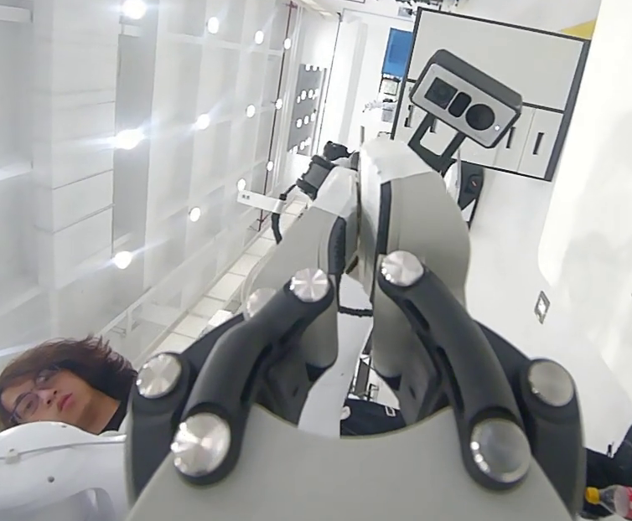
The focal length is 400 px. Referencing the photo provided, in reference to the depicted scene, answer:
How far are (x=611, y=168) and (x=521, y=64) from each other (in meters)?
1.59

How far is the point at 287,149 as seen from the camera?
597.2 centimetres

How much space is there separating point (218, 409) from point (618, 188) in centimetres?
40.1

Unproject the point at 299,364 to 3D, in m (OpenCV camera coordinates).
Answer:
(-0.003, 0.022, 0.093)

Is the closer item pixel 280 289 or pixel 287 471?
pixel 287 471

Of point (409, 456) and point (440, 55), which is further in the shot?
point (440, 55)

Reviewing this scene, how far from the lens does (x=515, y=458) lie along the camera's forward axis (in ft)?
0.20

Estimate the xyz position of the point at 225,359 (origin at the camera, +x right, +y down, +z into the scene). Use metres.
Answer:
(-0.016, 0.018, 0.078)

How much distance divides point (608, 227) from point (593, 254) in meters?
0.03

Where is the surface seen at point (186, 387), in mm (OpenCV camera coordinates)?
(-23, 23, 79)

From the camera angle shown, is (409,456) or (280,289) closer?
(409,456)

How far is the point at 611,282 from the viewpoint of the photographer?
1.120 feet

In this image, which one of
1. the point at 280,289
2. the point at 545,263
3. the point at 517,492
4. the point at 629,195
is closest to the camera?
the point at 517,492

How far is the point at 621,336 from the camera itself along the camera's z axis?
32.1 centimetres

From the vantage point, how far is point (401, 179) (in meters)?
0.10

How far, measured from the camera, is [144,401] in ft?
0.25

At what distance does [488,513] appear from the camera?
0.191 ft

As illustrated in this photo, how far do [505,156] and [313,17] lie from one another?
15.271 feet

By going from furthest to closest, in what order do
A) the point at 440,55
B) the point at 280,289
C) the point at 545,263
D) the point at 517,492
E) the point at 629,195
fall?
the point at 545,263 → the point at 629,195 → the point at 440,55 → the point at 280,289 → the point at 517,492

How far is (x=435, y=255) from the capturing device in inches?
3.89

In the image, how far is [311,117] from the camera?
5754 millimetres

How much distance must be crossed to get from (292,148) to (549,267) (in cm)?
578.1

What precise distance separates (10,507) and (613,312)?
590mm
